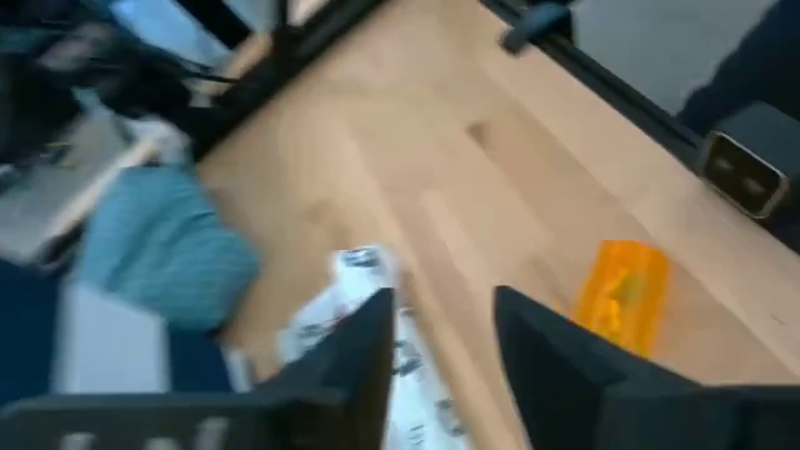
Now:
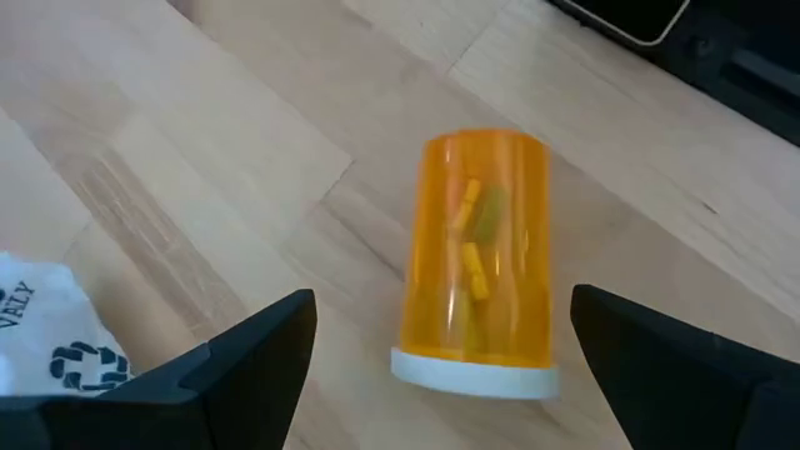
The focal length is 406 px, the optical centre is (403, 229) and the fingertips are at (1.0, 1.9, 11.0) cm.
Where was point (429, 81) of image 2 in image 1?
[615, 210]
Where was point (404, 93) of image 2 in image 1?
[598, 212]
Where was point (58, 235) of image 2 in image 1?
[385, 237]
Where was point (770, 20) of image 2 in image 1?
out of view
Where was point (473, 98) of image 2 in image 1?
[639, 224]
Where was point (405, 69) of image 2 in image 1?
[602, 199]
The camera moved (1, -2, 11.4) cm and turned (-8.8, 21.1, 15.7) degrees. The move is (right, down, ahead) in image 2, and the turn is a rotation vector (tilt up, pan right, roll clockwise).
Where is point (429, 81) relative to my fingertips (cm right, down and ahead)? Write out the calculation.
In image 1: (615, 210)
Lens distortion: small
With the camera's turn undone = (615, 210) rotated by (8.8, -21.1, -15.7) degrees = (434, 119)
Shift in y = 119 − 81 = 38 px
Pixels from centre = 119 − 229 = -110 px
Depth = (focal length × move down − pixels from centre × move ahead) ÷ shift = (406 × (-2) − (-110) × 11.4) ÷ 38 = (-812 − (-1254)) ÷ 38 = 442 ÷ 38 = 11.6 cm
Right of the camera = (x − centre x) × depth ÷ focal length = (429 − 403) × 11.6 ÷ 406 = 0.7 cm
Down from the camera = (y − centre y) × depth ÷ focal length = (81 − 229) × 11.6 ÷ 406 = -4.2 cm
From the fingertips = (right, down, depth) − fingertips = (0.7, -4.2, 11.6) − (1.0, 1.9, 11.0) = (-0.3, -6.1, 0.6) cm
Is that point where the fingertips would close? no
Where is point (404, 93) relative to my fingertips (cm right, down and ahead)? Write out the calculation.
In image 1: (598, 212)
Lens distortion: small
With the camera's turn undone = (598, 212) rotated by (8.8, -21.1, -15.7) degrees = (420, 124)
Shift in y = 124 − 93 = 31 px
Pixels from centre = 124 − 229 = -105 px
Depth = (focal length × move down − pixels from centre × move ahead) ÷ shift = (406 × (-2) − (-105) × 11.4) ÷ 31 = (-812 − (-1197)) ÷ 31 = 385 ÷ 31 = 12.4 cm
Right of the camera = (x − centre x) × depth ÷ focal length = (404 − 403) × 12.4 ÷ 406 = 0.0 cm
Down from the camera = (y − centre y) × depth ÷ focal length = (93 − 229) × 12.4 ÷ 406 = -4.2 cm
From the fingertips = (right, down, depth) − fingertips = (0.0, -4.2, 12.4) − (1.0, 1.9, 11.0) = (-1.0, -6.1, 1.4) cm
Is that point where the fingertips would close? no
